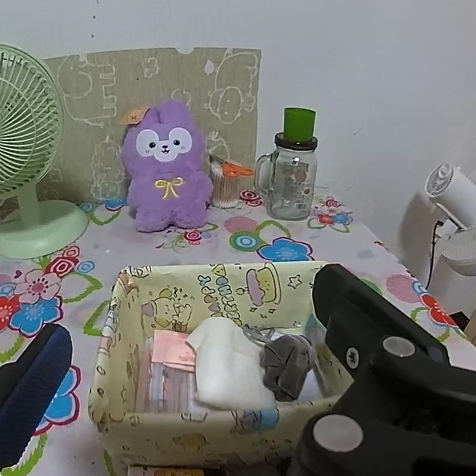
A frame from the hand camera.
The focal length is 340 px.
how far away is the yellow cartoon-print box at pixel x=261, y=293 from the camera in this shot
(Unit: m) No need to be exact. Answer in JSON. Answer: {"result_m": 0.31}
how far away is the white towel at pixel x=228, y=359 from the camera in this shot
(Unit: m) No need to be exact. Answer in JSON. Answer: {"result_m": 0.27}
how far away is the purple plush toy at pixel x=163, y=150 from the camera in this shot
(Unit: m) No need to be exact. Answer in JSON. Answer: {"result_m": 0.52}
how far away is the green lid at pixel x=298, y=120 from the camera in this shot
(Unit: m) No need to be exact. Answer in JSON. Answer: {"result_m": 0.50}
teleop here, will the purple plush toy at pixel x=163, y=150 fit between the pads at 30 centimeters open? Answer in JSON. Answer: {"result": true}
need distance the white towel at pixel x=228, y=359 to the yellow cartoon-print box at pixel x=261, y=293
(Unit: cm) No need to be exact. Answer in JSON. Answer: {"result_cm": 7}
